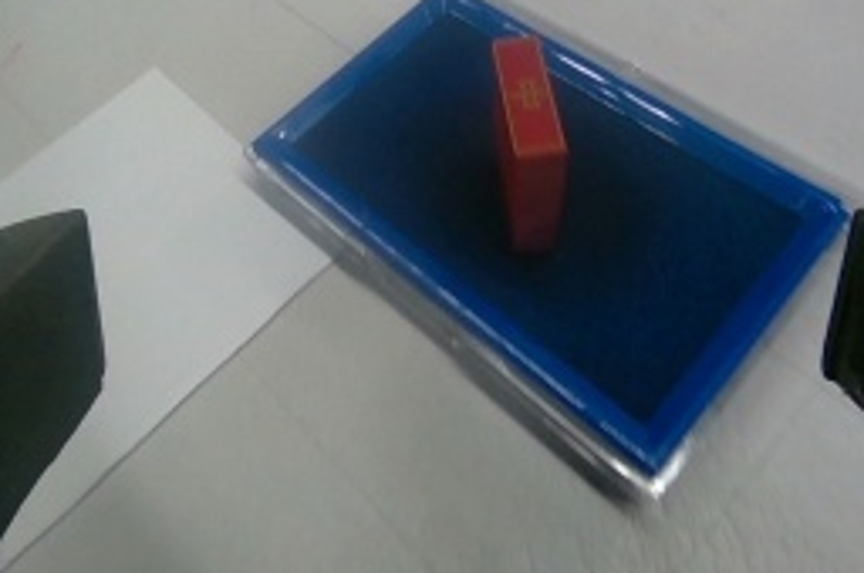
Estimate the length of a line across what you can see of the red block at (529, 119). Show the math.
True span ≈ 5.1 cm
Edge pixels: (521, 35), (543, 249)
Apparent span = √((543 − 521)² + (249 − 35)²) = 215 px
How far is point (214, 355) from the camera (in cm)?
19.4
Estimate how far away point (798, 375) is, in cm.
17.2
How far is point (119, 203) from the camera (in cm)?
22.5
